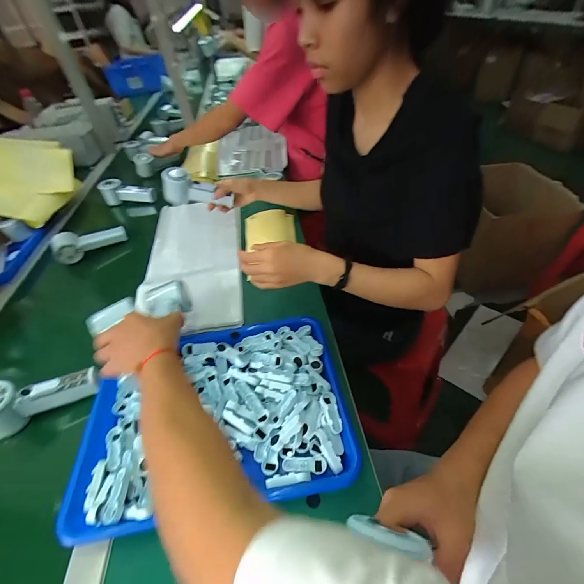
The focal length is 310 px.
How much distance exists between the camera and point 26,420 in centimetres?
43.5

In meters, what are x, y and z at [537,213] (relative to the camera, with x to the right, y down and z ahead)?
(0.942, -0.303, 1.196)

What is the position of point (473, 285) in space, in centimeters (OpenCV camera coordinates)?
(84.7, -2.8, 145.0)

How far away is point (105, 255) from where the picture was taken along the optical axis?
0.785 m

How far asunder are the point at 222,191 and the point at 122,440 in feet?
1.654

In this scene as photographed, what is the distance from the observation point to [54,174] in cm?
87.2

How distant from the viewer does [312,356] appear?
451mm

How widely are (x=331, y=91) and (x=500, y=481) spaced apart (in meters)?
0.540

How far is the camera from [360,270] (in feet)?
1.576

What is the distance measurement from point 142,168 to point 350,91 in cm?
74.2

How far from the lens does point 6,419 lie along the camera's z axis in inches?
16.40

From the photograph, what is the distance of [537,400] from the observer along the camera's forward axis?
278mm

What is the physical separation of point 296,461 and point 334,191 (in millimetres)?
596

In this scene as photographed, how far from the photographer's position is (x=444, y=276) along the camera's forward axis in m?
0.486

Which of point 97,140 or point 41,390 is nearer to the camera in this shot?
point 41,390

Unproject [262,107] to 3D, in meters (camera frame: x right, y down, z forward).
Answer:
(-0.094, -0.596, 1.008)

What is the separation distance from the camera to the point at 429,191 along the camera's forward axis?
25.65 inches

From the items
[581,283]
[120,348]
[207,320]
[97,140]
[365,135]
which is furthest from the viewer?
[97,140]

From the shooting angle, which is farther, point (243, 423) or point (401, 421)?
point (401, 421)

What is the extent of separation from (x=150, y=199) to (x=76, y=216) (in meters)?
0.277

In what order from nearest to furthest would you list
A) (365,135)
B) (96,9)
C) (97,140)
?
1. (365,135)
2. (97,140)
3. (96,9)

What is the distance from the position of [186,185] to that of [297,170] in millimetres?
522

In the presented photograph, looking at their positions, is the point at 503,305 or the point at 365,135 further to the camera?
the point at 503,305
